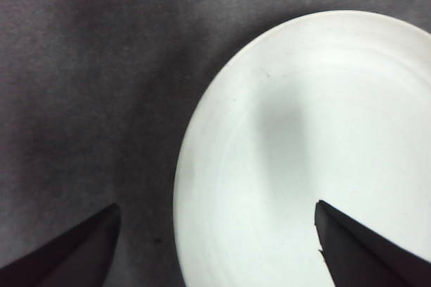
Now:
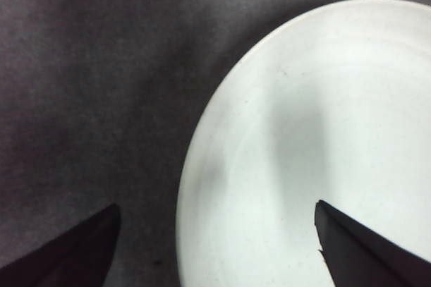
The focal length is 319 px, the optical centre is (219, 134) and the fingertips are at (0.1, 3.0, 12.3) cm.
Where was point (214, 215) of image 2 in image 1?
[207, 199]
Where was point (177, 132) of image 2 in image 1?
[174, 127]
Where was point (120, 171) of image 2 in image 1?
[126, 159]
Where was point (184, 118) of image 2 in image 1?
[180, 115]
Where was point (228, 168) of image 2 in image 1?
[219, 157]
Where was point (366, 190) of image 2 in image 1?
[342, 180]
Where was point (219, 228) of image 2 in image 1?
[211, 210]
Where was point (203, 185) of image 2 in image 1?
[197, 172]
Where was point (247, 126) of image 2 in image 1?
[235, 121]
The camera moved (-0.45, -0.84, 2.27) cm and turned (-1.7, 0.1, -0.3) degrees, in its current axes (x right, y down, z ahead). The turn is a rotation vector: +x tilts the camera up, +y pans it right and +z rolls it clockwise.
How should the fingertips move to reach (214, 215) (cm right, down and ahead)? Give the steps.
Same point in image 1: (207, 199)
Lens distortion: small
Corrected for the turn = (207, 199) rotated by (1.7, -0.1, 0.3) degrees = (206, 189)
Shift in y = 189 - 215 = -26 px
Pixels from centre = 189 - 134 = 55 px
Depth = (focal length · move down - pixels from centre · move ahead) / shift = (319 · (-0.84) - 55 · 2.27) / (-26) = (-267.96 - 124.85) / (-26) = -392.81 / (-26) = 15.1 cm
Right of the camera = (x - centre x) · depth / focal length = (214 - 219) · 15.1 / 319 = -0.2 cm
Down from the camera = (y - centre y) · depth / focal length = (215 - 134) · 15.1 / 319 = 3.8 cm
Offset = (right, down, depth) - fingertips = (-0.2, 3.8, 15.1) - (0.1, 3.0, 12.3) = (-0.3, 0.8, 2.8) cm
Would closing now pinch that exact spot? no
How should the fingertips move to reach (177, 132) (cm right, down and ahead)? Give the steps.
Same point in image 1: (174, 127)
Lens distortion: small
Corrected for the turn = (174, 127) rotated by (1.7, -0.1, 0.3) degrees = (173, 117)
Shift in y = 117 - 132 = -15 px
Pixels from centre = 117 - 134 = -17 px
Depth = (focal length · move down - pixels from centre · move ahead) / shift = (319 · (-0.84) - (-17) · 2.27) / (-15) = (-267.96 - (-38.59)) / (-15) = -229.37 / (-15) = 15.3 cm
Right of the camera = (x - centre x) · depth / focal length = (177 - 219) · 15.3 / 319 = -2.0 cm
Down from the camera = (y - centre y) · depth / focal length = (132 - 134) · 15.3 / 319 = -0.1 cm
Offset = (right, down, depth) - fingertips = (-2.0, -0.1, 15.3) - (0.1, 3.0, 12.3) = (-2.1, -3.1, 3.0) cm
Would closing now pinch that exact spot? no
